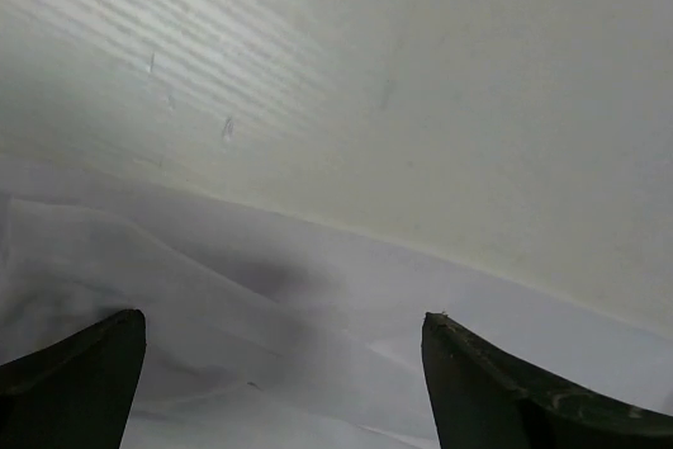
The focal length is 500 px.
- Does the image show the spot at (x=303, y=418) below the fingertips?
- Yes.
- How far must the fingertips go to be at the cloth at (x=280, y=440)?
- About 105 mm.
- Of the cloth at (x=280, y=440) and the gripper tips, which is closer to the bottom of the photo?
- The cloth at (x=280, y=440).
